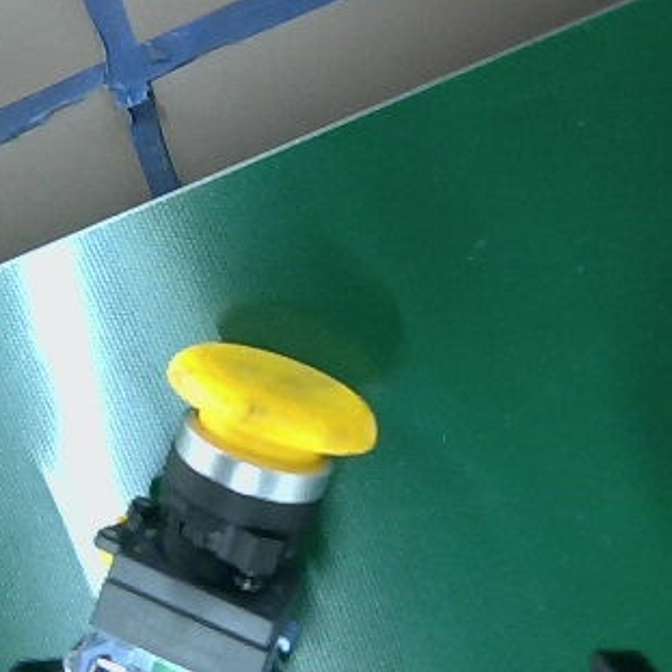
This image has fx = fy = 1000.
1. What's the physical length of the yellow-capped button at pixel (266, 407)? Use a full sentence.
End to end, the yellow-capped button at pixel (266, 407) spans about 42 mm.
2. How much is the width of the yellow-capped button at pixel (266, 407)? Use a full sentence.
In reality, the yellow-capped button at pixel (266, 407) is 20 mm wide.
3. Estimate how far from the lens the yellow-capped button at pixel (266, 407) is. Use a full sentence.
Relative to the camera, the yellow-capped button at pixel (266, 407) sits at a depth of 183 mm.
